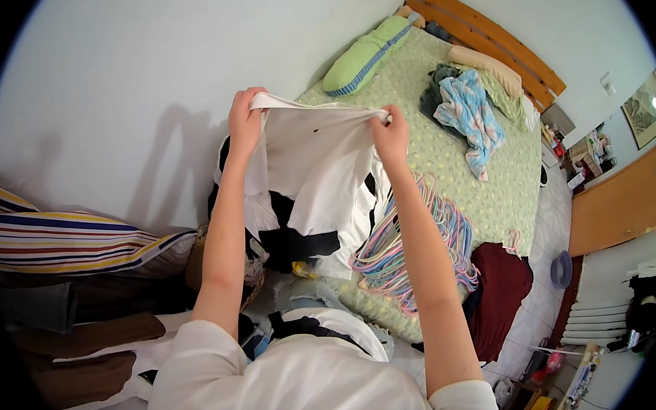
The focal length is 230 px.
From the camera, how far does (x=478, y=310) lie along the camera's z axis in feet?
2.46

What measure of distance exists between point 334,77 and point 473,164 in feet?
2.64

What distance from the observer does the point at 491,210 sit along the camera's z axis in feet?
3.05

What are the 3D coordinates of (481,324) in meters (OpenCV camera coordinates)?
(0.660, 0.525, 0.745)

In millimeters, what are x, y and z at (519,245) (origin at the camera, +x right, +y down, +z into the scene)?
(987, 219, 891)

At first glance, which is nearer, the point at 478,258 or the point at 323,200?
the point at 323,200

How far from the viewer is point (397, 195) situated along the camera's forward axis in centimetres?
34.6

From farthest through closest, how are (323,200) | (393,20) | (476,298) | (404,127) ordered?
(393,20)
(476,298)
(323,200)
(404,127)

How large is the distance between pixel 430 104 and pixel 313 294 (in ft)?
3.45

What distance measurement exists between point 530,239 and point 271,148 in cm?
136.6

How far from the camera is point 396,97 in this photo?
1080mm

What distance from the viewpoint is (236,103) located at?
1.115ft

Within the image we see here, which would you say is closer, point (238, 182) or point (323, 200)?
point (238, 182)

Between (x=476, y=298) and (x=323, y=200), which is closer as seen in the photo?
(x=323, y=200)

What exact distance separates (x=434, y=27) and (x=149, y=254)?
224.6 centimetres

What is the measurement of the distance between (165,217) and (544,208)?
117.47 inches

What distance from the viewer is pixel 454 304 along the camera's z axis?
0.27 m

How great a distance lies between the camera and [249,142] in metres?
0.34

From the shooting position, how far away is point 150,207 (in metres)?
0.59

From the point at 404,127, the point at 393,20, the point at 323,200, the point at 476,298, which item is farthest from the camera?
the point at 393,20

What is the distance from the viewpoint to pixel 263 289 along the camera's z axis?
1.29 m

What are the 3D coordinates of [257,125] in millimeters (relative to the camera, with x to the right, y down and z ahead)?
(-115, -127, 347)

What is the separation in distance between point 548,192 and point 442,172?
1966mm
